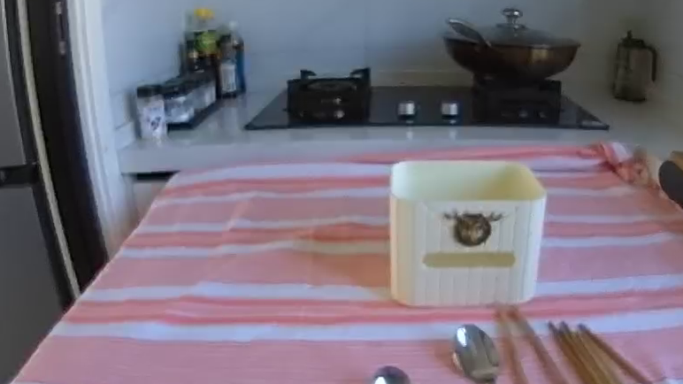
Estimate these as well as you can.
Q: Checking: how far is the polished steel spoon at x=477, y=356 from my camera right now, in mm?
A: About 482 mm
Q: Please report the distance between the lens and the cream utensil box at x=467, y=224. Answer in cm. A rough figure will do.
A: About 54 cm
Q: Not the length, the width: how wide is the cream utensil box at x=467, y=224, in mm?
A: About 156 mm
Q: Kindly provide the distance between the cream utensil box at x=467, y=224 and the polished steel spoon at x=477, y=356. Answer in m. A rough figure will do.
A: About 0.13 m
